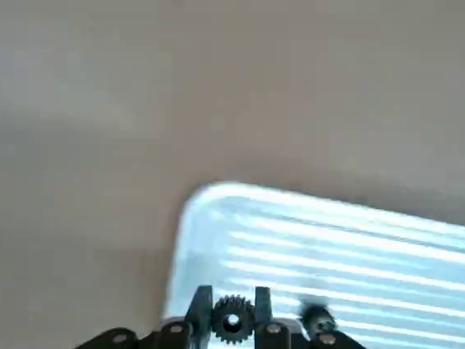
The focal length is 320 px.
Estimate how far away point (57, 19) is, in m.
0.175
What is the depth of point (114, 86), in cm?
18.3
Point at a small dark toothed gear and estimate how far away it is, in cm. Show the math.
Location: (232, 314)
Edge pixels: (232, 296), (232, 342)
Size in the image = 342 - 296 = 46 px
Actual size ~ 2.1 cm
Depth = focal length * actual size / size in the image = 320 * 2.1 / 46 = 14.6 cm
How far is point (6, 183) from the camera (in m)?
0.184
